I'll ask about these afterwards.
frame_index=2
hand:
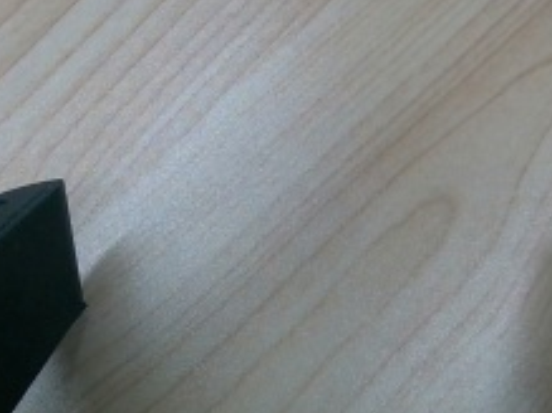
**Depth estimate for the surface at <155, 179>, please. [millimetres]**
108 millimetres

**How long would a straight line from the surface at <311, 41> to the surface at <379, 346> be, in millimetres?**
66 millimetres

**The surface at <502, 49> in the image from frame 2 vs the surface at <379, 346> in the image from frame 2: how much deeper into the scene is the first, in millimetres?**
23 millimetres

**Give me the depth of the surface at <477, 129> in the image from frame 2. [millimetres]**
110 millimetres

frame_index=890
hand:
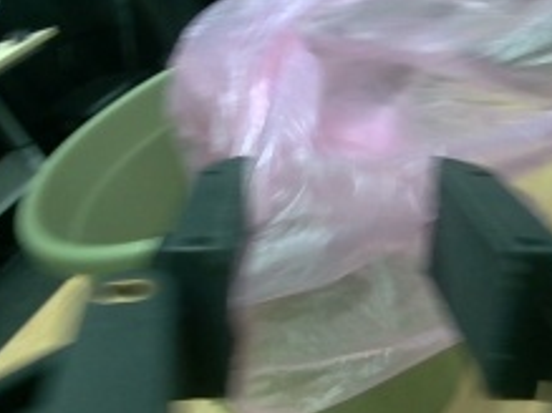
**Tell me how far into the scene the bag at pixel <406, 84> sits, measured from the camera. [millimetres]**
123 millimetres

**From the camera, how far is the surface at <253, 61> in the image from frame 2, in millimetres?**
118 millimetres

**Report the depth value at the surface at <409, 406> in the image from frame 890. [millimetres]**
287 millimetres

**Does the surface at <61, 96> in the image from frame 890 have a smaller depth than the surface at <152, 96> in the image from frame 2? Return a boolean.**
false

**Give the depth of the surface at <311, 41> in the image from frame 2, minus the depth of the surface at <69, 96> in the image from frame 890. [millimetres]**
-2096 millimetres

